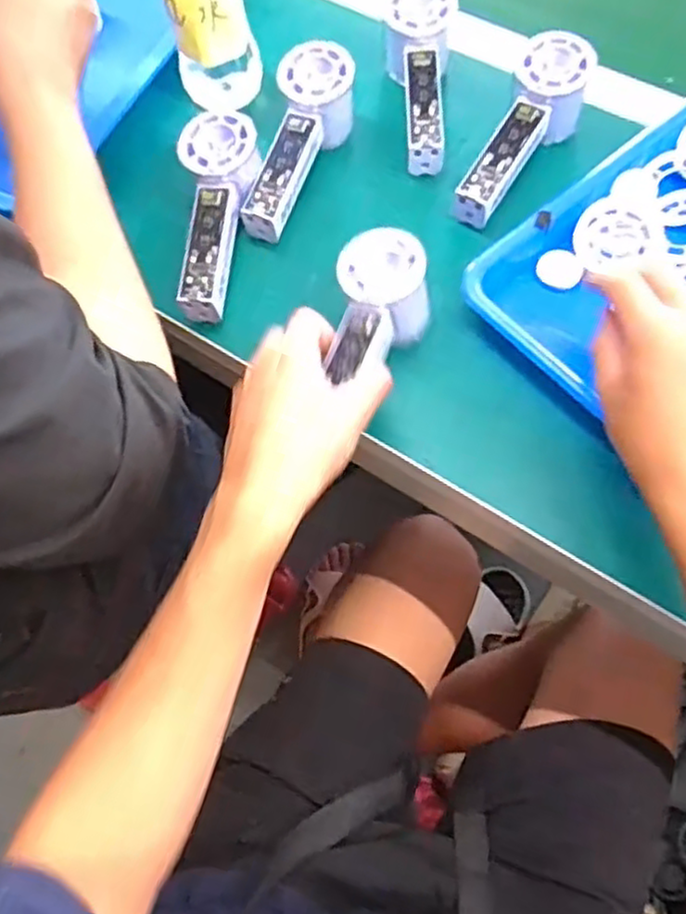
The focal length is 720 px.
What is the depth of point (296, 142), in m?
0.52
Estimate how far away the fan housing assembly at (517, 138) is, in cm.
53.0
